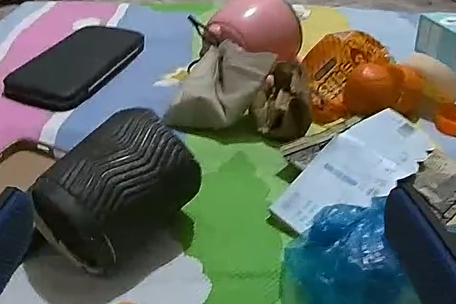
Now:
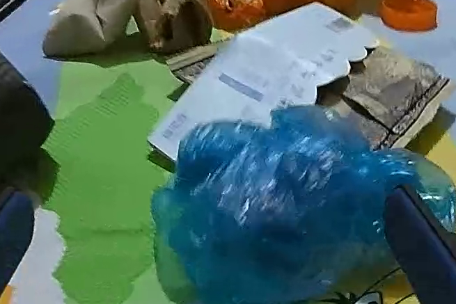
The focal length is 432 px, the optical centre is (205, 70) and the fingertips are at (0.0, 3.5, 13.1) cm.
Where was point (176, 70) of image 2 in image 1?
[287, 155]
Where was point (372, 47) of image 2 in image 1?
[430, 150]
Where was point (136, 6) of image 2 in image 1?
[253, 98]
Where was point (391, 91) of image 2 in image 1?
[444, 186]
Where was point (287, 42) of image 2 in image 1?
[374, 144]
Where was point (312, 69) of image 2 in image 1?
[393, 166]
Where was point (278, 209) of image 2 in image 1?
[385, 262]
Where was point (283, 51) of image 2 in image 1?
[372, 151]
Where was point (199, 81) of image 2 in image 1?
[309, 168]
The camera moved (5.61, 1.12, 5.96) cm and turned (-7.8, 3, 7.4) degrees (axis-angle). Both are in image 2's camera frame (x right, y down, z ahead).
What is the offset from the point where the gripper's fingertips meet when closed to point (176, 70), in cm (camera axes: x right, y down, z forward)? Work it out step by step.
Match in image 1: (287, 155)
Lens distortion: small
Without the rotation = (287, 155) rotated by (7.8, -3, -7.4) degrees = (269, 85)
Shift in x = 269 - 176 = 93 px
Pixels from centre = 269 - 205 = 64 px
Depth = (focal length × move right - pixels from centre × move ahead) / shift = (432 × 5.61 - 64 × 5.96) / 93 = (2423.52 - 381.44) / 93 = 2042.08 / 93 = 22.0 cm
Right of the camera = (x - centre x) × depth / focal length = (176 - 205) × 22.0 / 432 = -1.5 cm
Down from the camera = (y - centre y) × depth / focal length = (70 - 70) × 22.0 / 432 = 0.0 cm
From the fingertips = (right, down, depth) - fingertips = (-1.5, 0.0, 22.0) - (0.0, 3.5, 13.1) = (-1.5, -3.5, 8.9) cm
Between the fingers? no
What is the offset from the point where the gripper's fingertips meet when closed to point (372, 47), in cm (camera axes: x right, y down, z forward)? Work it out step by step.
Match in image 1: (430, 150)
Lens distortion: too large to triangulate
Estimated depth ≈ 22.0 cm
Right of the camera ≈ 9.0 cm
Down from the camera ≈ -1.2 cm
From the fingertips = (right, down, depth) - fingertips = (9.0, -1.2, 22.0) - (0.0, 3.5, 13.1) = (9.0, -4.7, 8.9) cm
Between the fingers? no
